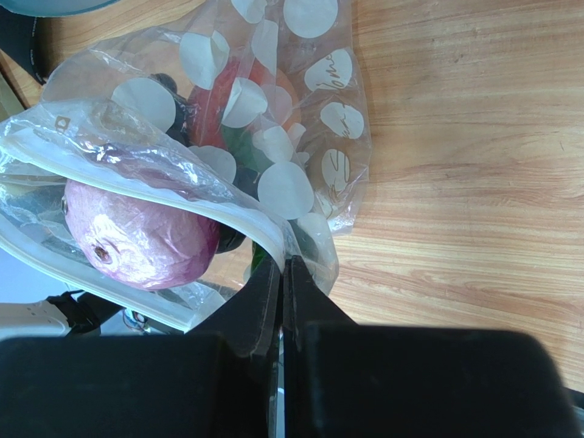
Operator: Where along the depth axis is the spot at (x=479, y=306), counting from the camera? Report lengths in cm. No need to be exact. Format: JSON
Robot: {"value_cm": 28}
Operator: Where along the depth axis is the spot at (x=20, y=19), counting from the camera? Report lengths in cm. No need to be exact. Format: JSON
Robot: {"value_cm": 39}
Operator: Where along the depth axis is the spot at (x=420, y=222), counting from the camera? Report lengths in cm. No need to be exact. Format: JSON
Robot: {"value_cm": 28}
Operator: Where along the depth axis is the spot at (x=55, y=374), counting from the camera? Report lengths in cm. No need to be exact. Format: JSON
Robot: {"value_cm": 3}
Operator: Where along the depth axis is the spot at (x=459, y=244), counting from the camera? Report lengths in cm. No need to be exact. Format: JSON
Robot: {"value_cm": 27}
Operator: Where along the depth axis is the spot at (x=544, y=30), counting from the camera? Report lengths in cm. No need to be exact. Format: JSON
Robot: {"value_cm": 18}
